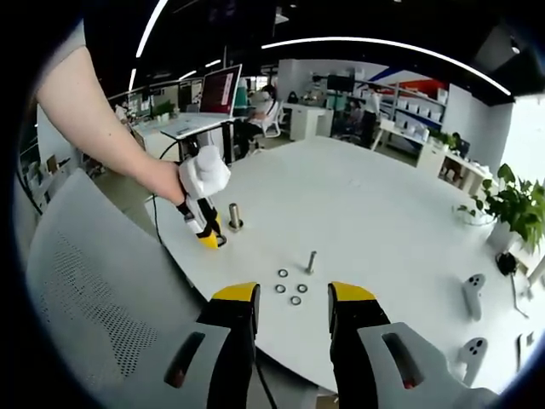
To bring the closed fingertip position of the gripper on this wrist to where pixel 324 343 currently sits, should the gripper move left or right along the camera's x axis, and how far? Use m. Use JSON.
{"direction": "right", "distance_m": 0.047}

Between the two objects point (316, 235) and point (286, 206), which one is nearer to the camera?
point (316, 235)

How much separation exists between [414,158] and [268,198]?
16.168 feet

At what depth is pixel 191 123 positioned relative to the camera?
0.69m

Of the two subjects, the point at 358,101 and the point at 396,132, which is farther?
the point at 358,101

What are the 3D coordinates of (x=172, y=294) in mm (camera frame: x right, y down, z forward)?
(-202, 158, 249)

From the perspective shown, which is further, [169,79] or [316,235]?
[169,79]

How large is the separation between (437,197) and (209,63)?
5.95 meters

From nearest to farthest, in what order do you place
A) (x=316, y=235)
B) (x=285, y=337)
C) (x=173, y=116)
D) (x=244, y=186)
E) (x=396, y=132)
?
(x=285, y=337)
(x=316, y=235)
(x=244, y=186)
(x=173, y=116)
(x=396, y=132)

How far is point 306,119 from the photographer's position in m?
3.81

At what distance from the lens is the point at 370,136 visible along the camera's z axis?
13.004 feet

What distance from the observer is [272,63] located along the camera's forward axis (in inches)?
182.66

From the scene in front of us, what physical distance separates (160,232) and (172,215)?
0.07 metres

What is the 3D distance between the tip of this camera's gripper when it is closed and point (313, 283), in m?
0.19

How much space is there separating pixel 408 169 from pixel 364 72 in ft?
17.86

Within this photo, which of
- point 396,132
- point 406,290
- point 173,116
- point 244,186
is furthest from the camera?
point 396,132

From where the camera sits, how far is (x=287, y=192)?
1.792ft

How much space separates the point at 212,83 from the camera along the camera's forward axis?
0.73m

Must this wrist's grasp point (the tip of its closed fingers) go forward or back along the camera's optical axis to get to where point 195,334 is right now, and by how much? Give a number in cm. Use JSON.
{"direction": "back", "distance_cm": 7.5}

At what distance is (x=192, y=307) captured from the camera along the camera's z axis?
240mm

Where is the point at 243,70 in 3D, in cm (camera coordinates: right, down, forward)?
(-132.3, -432.8, 445.6)

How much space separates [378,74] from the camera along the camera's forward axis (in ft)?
13.01

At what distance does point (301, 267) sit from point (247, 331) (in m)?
0.27

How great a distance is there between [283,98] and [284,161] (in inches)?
212.85

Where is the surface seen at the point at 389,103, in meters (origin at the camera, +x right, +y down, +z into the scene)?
(3.296, -3.253, 4.356)

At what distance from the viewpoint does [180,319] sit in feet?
0.71

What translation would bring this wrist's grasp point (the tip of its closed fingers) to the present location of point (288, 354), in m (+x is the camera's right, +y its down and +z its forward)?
(-0.007, 0.153, 0.065)
